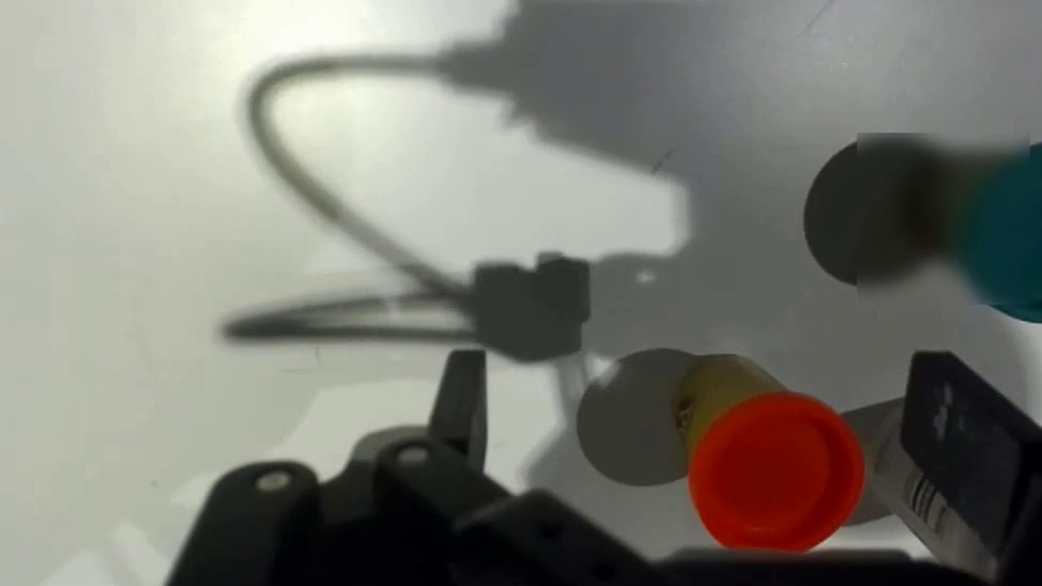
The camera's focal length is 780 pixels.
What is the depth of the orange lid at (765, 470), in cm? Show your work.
Physical size: about 5.1 cm
Edges: (690, 465), (863, 477)
Apparent size = sqrt((863 - 690)^2 + (477 - 465)^2) = 173 px
Distance = focal length * physical size / apparent size = 780 * 5.1 / 173 = 23.0 cm
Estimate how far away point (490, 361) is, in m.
0.268
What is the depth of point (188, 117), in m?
0.239
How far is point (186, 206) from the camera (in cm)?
24.5
